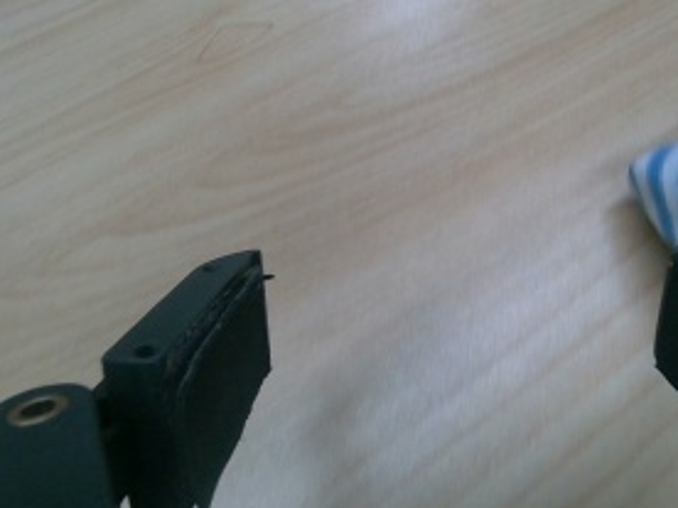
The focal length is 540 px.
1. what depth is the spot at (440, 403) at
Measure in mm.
Approximately 139 millimeters.
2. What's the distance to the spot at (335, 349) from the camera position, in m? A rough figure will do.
Approximately 0.15 meters.
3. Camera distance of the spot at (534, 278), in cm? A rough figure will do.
Approximately 15 centimeters.
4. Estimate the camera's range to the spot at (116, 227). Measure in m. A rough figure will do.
Approximately 0.18 meters.
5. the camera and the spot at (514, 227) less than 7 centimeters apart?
No.
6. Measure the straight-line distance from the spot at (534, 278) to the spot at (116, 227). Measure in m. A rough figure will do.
Approximately 0.13 meters.
